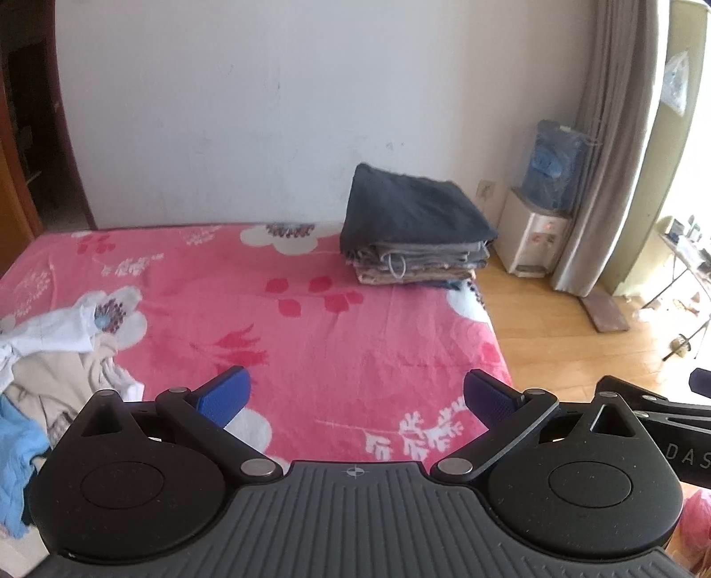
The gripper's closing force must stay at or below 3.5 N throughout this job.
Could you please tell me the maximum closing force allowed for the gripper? The maximum closing force allowed is 3.5 N.
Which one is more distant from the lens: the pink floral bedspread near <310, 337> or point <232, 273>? point <232, 273>
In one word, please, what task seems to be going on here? Folding
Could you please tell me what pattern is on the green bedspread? The bedspread is actually pink rather than green, and it has a floral pattern.
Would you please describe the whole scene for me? A bed with a pink floral cover stands against a plain pale wall, with a neat stack of folded fabric near its far edge and a loose pile of clothes on the left. A water dispenser with a blue bottle stands beside a grey curtain on a wooden floor. Two dark gripper jaws with blue tips reach in from the bottom of the view.
